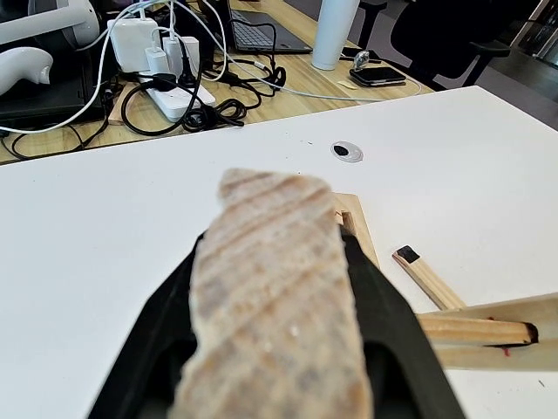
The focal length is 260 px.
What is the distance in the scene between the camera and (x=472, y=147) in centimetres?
50.3

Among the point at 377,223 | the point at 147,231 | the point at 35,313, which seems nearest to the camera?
the point at 35,313

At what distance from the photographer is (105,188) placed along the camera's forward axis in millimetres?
289

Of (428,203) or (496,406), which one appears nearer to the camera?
(496,406)

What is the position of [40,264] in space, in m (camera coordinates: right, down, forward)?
(-0.205, 0.042, 0.228)

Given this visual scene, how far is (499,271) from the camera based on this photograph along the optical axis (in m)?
0.33

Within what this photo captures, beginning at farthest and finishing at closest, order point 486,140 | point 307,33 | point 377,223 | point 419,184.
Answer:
point 307,33 > point 486,140 > point 419,184 > point 377,223

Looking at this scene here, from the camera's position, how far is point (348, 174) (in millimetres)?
384

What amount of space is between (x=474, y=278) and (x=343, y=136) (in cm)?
27.2

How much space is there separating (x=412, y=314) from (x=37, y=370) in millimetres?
252

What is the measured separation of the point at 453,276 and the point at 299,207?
1.024 feet

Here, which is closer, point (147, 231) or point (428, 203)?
point (147, 231)

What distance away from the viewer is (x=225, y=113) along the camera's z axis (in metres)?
0.42

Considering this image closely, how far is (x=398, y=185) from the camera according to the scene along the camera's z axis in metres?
0.39

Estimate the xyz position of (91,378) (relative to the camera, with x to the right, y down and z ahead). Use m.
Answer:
(-0.133, 0.116, 0.189)

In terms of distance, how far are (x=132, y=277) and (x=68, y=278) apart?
50 mm

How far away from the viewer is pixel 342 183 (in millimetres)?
368

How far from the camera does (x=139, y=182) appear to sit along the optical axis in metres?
0.30

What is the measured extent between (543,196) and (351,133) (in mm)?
341

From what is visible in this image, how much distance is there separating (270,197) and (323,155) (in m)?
0.34

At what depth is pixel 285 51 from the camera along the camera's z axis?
0.62m

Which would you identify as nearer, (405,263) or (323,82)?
(405,263)

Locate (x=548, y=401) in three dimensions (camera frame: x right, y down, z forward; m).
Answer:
(0.249, 0.171, 0.235)
